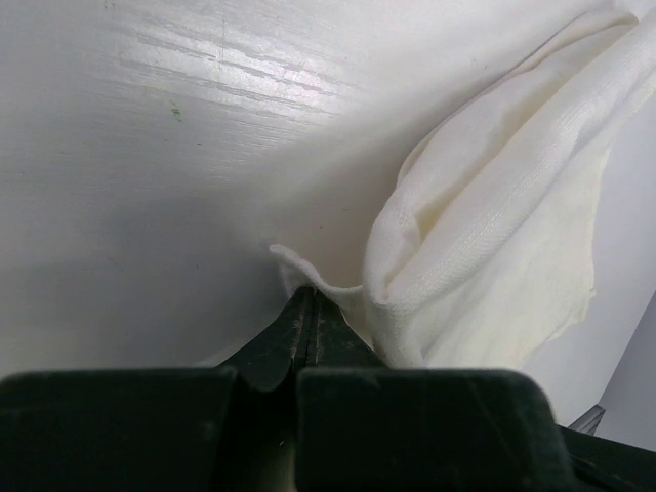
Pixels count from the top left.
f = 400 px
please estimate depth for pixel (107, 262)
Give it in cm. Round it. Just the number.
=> 10
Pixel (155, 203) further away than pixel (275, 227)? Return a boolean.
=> False
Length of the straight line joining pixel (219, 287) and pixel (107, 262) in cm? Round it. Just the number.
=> 3
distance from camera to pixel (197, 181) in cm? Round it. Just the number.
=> 11
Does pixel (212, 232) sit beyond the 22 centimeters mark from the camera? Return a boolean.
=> False
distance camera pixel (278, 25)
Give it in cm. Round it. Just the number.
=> 11
